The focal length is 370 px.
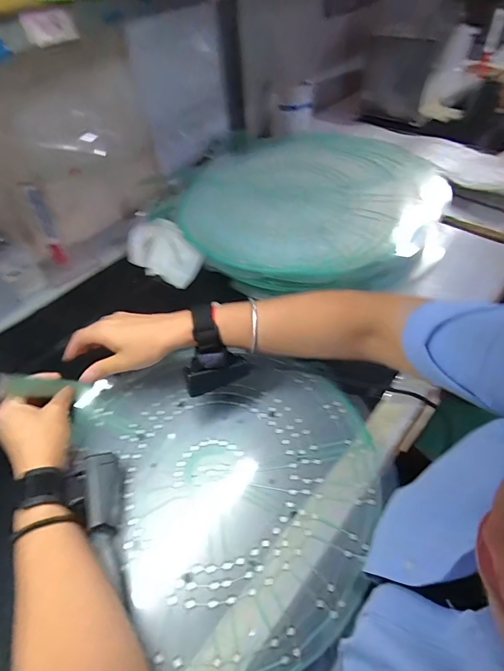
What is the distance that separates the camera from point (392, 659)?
221mm

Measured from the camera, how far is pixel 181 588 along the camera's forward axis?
32.5 cm

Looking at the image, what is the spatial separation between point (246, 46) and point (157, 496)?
3.556ft

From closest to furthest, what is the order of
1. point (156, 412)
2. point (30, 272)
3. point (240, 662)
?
point (240, 662) < point (156, 412) < point (30, 272)

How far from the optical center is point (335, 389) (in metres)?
0.446

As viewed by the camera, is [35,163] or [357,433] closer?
[357,433]

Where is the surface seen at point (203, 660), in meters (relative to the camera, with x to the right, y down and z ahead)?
(-0.039, 0.259, 0.295)

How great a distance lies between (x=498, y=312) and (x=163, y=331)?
30.9 cm

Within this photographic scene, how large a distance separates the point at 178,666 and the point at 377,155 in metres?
0.744

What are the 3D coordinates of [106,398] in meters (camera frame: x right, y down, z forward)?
(-0.181, 0.078, 0.461)

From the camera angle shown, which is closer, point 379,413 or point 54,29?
point 54,29

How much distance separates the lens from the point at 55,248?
61.7cm

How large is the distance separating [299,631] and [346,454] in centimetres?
16.1

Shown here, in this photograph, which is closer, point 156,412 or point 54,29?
point 54,29

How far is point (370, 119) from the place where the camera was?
3.199 ft

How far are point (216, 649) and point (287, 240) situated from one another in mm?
463

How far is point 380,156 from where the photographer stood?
0.656 meters

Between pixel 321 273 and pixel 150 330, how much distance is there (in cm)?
23.8

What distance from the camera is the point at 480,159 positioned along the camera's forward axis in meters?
0.691

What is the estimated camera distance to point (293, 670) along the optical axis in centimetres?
28.9

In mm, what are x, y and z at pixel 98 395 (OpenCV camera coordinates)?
(-192, 75, 463)

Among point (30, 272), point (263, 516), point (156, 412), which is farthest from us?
point (30, 272)

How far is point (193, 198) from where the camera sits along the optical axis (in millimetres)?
604
